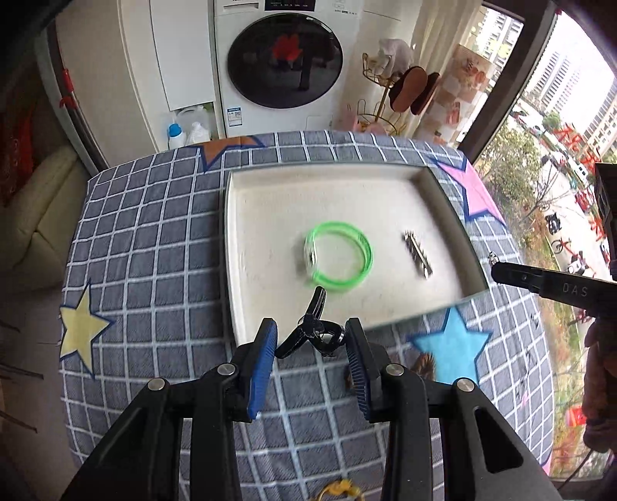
Query: Find the depth of the spot at pixel 459,221. A rough figure will do.
Result: About 28 centimeters.
Query: Find the depth of the tablecloth at pixel 154,246. A rough figure will do.
Result: About 25 centimeters.
Query: Find the depth of the washing machine at pixel 285,65. A rough figure will do.
Result: About 76 centimeters.
Query: Find the depth of the cream tray at pixel 246,246. A rough figure will do.
Result: About 27 centimeters.
Query: Find the depth of the dark metal hair clip at pixel 418,254. A rough figure will do.
Result: About 28 centimeters.
